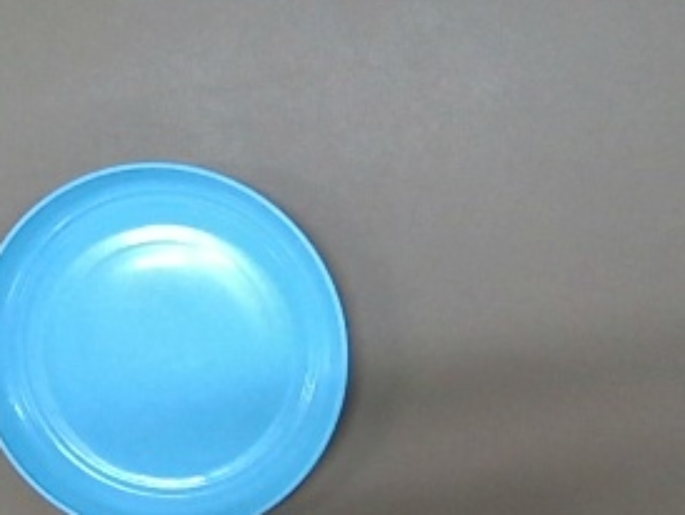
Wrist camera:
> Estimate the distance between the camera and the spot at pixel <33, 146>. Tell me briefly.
Approximately 518 millimeters.
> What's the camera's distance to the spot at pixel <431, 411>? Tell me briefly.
Around 519 millimeters.
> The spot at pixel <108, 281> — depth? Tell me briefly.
Depth: 515 millimeters.
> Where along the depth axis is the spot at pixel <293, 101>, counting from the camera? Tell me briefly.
Maybe 512 millimeters.
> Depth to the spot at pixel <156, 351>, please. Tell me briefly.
I'd estimate 517 millimeters.
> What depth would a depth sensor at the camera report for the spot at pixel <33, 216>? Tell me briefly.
499 millimeters, roughly.
